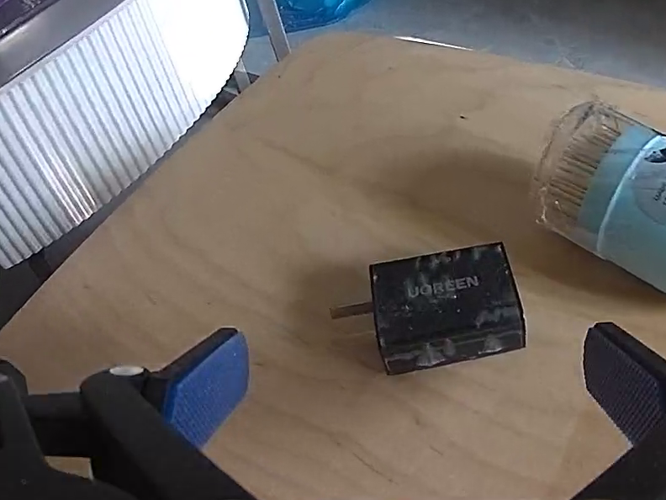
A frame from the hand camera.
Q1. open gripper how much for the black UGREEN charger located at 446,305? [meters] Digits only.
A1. 0.043

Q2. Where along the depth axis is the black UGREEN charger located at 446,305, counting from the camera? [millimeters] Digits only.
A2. 178

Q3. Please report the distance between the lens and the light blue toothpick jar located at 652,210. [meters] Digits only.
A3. 0.169

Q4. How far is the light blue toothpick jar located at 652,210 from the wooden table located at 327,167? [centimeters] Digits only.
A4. 14.1

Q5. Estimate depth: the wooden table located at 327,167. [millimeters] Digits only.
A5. 264

